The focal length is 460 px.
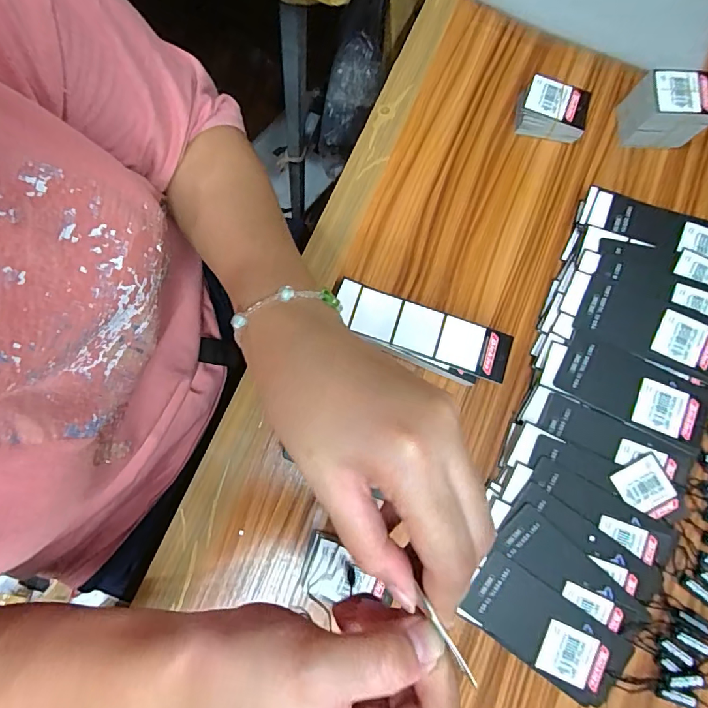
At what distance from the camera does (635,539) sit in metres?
0.36

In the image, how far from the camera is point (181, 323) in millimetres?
381

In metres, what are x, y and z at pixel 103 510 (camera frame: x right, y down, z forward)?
(-0.213, 0.131, 0.377)

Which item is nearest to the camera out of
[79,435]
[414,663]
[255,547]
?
[414,663]

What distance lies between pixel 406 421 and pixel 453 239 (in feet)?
0.86

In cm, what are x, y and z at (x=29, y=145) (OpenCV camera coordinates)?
(-13.9, -8.9, 17.4)

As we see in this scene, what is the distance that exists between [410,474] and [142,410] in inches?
9.74

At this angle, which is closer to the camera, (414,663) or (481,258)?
(414,663)

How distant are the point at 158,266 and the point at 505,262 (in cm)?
27.3

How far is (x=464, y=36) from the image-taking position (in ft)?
1.34

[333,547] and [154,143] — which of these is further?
[333,547]

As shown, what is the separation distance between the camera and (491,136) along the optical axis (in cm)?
40.2

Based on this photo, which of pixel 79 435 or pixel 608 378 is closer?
pixel 79 435

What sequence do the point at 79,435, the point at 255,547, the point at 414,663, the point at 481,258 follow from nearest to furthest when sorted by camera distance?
the point at 414,663 < the point at 79,435 < the point at 255,547 < the point at 481,258

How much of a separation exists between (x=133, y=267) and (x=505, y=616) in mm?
342

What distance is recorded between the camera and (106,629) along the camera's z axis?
238mm

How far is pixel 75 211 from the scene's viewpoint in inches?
8.04

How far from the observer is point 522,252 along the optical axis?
1.282 feet

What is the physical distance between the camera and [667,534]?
1.196 feet

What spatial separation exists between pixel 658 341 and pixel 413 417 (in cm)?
30.1

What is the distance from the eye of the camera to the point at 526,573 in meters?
0.35

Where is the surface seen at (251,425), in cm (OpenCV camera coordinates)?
(-8.0, 5.4, 34.8)

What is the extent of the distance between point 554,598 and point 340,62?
619mm
